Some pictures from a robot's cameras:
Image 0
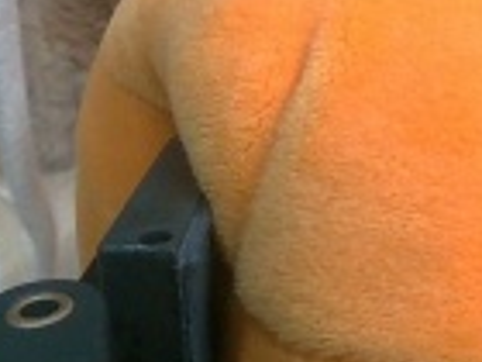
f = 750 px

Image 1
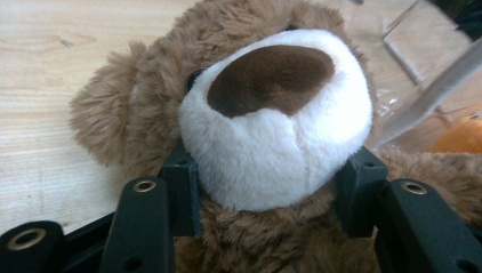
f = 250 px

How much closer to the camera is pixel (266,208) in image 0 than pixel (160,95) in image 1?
1 inch
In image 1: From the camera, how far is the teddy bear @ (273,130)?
3 inches
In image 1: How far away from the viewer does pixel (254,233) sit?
3 inches
